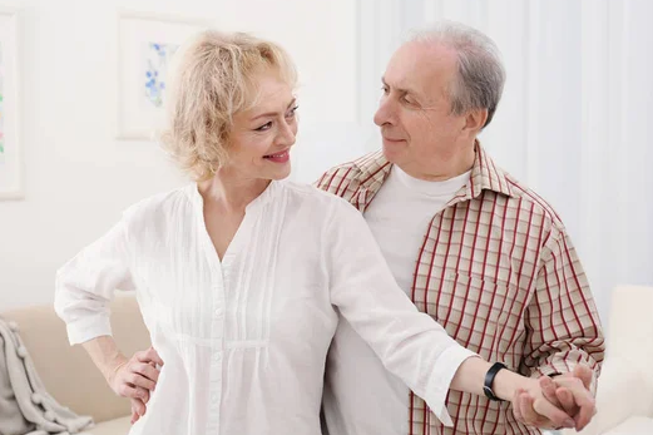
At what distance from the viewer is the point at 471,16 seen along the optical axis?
167 inches

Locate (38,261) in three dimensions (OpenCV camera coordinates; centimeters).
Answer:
(-133, 20, 402)

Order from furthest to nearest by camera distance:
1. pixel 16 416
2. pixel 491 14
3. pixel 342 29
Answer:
pixel 342 29 > pixel 491 14 > pixel 16 416

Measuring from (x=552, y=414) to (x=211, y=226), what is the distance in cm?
67

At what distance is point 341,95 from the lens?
5115 millimetres

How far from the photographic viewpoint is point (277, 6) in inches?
193

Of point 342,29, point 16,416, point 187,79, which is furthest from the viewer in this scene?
point 342,29

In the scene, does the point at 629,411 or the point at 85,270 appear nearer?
the point at 85,270

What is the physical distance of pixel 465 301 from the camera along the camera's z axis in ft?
5.56

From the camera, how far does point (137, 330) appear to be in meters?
3.86

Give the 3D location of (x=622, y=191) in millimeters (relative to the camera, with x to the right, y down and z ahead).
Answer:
(1315, -117, 3910)

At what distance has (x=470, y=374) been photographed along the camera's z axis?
1.41 m

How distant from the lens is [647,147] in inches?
152

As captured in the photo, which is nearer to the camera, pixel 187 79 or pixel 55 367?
pixel 187 79

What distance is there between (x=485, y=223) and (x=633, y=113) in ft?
7.87

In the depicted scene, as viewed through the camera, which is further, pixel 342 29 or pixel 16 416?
pixel 342 29

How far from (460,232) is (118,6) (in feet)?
9.81

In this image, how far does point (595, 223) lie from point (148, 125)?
7.21 ft

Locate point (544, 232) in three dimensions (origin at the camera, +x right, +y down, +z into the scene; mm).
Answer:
(420, 29, 1694)

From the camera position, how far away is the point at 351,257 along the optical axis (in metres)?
1.52

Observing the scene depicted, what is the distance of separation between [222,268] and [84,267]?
37 centimetres

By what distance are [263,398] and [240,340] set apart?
106 millimetres

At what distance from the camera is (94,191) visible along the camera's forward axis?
4191mm
